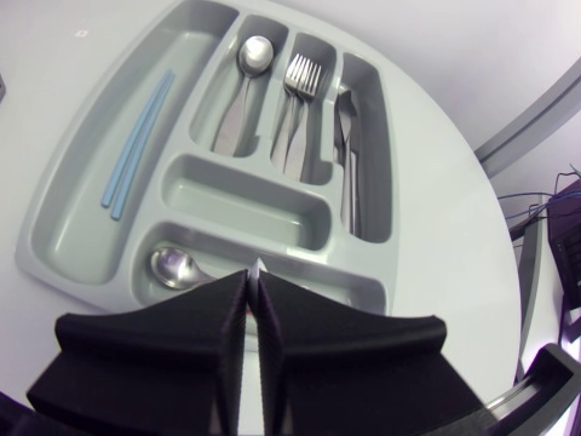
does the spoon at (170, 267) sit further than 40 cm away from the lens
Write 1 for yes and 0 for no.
0
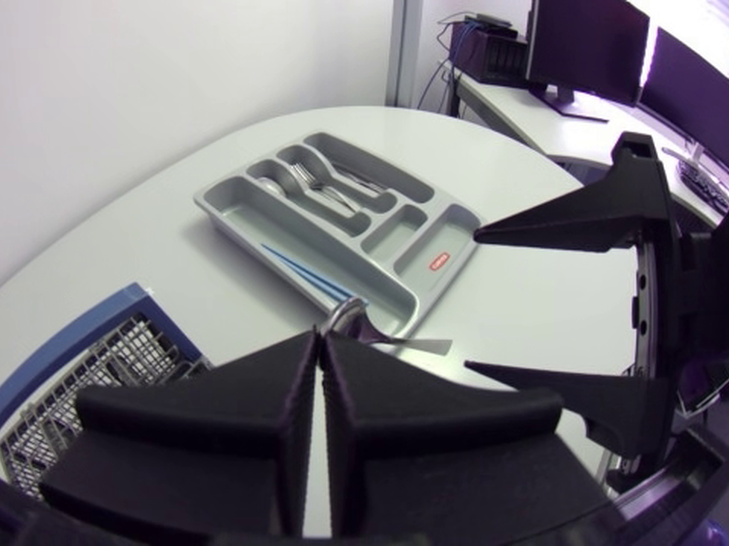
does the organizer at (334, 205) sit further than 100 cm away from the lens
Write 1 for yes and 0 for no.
0
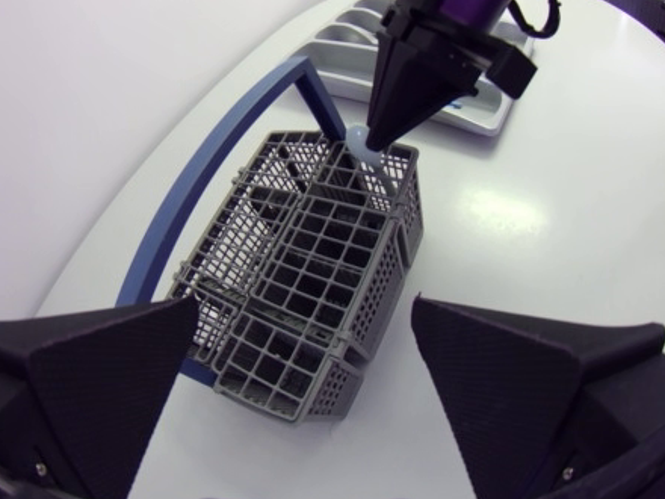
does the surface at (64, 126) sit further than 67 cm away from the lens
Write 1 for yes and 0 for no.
0
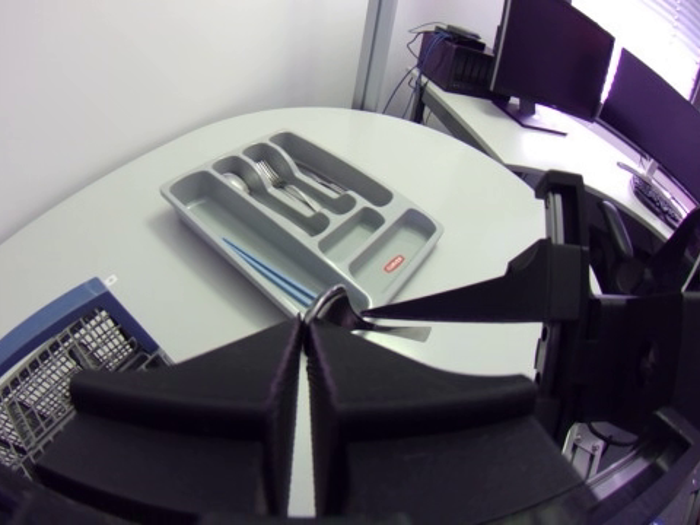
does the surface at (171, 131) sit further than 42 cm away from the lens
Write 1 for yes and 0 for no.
1
